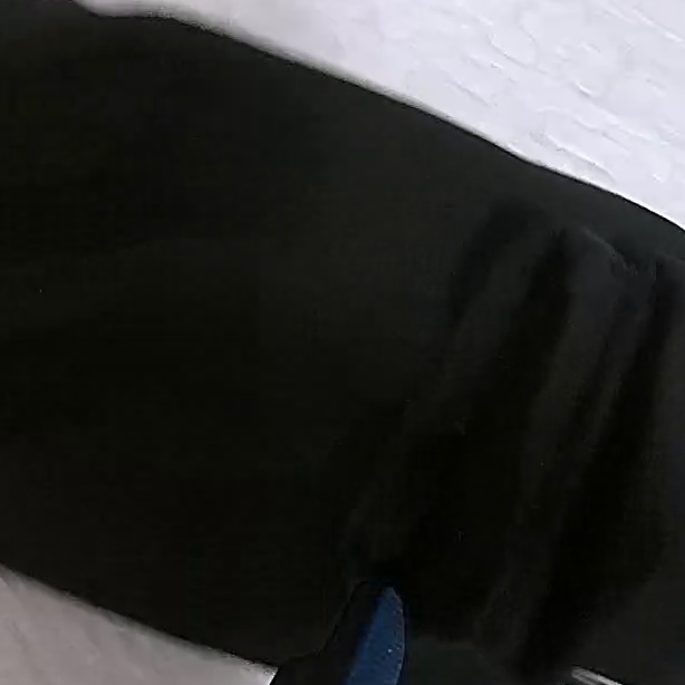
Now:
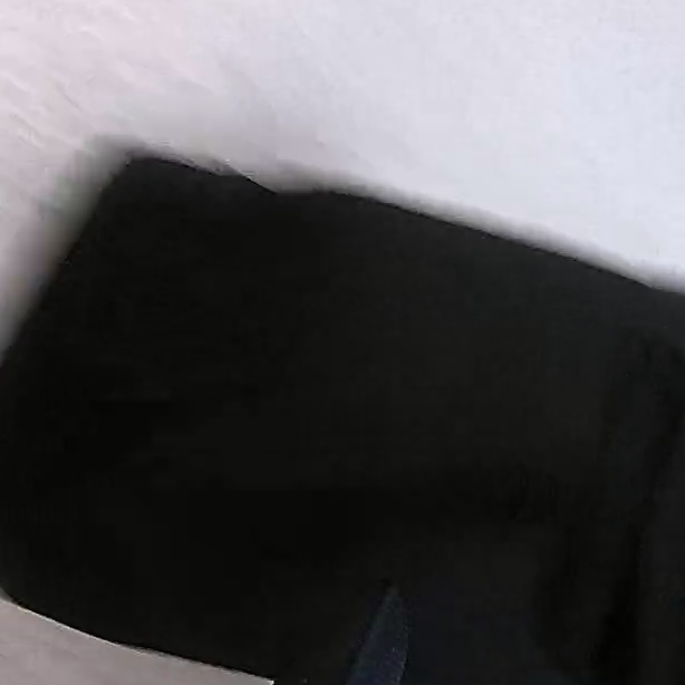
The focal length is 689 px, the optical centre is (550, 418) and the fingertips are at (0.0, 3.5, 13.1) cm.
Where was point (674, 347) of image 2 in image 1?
[554, 226]
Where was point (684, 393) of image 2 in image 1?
[556, 276]
